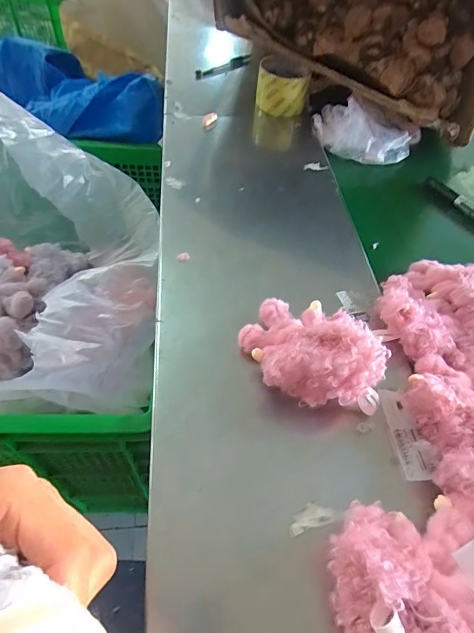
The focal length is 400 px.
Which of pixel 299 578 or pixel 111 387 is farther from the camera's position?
pixel 111 387

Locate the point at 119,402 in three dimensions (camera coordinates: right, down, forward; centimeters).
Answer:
(-13.7, 10.0, 46.1)

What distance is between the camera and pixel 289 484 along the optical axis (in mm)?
305

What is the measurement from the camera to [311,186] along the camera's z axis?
1.789 ft

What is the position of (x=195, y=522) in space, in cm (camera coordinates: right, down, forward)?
(-3.0, 14.7, 28.3)

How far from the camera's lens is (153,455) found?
0.305m

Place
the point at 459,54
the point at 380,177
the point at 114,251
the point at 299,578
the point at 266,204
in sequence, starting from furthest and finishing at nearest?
the point at 459,54
the point at 380,177
the point at 114,251
the point at 266,204
the point at 299,578

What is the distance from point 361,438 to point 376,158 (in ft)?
1.538

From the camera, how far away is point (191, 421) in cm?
32.9

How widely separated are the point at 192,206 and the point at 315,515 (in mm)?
364

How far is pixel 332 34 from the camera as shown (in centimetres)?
75.6

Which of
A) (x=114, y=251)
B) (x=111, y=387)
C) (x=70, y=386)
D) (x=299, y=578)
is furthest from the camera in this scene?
(x=114, y=251)

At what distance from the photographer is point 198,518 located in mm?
285

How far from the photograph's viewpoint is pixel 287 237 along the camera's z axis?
1.561 ft

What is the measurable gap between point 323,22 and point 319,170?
1.398 ft

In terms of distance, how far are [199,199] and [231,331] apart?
0.665 feet

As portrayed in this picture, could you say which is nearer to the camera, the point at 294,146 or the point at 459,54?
the point at 294,146

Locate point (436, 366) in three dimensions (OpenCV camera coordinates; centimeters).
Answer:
(18.1, 4.6, 36.0)

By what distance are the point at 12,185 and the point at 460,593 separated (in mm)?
656

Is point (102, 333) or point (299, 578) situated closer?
point (299, 578)

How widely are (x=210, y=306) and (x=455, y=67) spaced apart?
70.6 cm

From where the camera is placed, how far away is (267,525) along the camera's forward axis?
287 millimetres

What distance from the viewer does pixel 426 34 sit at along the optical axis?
717 millimetres
